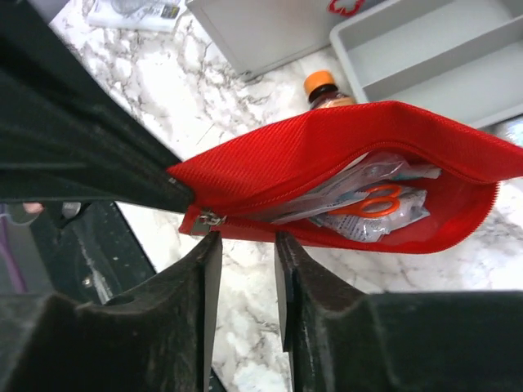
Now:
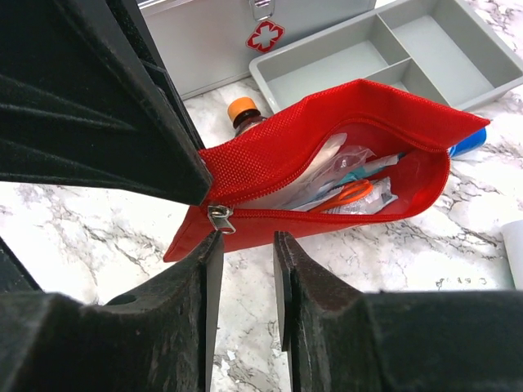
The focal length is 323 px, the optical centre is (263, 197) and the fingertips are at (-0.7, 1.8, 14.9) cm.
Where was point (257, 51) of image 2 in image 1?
[340, 17]
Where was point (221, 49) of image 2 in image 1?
[300, 18]
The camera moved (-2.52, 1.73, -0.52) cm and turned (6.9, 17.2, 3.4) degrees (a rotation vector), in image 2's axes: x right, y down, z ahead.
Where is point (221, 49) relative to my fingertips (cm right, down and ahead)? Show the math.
In image 1: (300, 18)
Lens distortion: small
With the camera's turn undone = (300, 18) rotated by (-6.9, -17.2, -3.4) degrees = (194, 65)
Disparity in x = 194 - 221 = -27 px
Pixels from centre = 194 - 263 = -69 px
Depth = (focal length × move right - pixels from centre × move ahead) / disparity = (323 × (-2.52) - (-69) × (-0.52)) / (-27) = (-813.96 - 35.88) / (-27) = -849.84 / (-27) = 31.5 cm
Right of the camera ≈ -4.1 cm
Down from the camera ≈ -14.6 cm
Offset = (right, down, depth) - fingertips = (-4.1, -14.6, 31.5) - (-0.7, 1.8, 14.9) = (-3.4, -16.4, 16.6) cm
Is that point where the fingertips would close? no
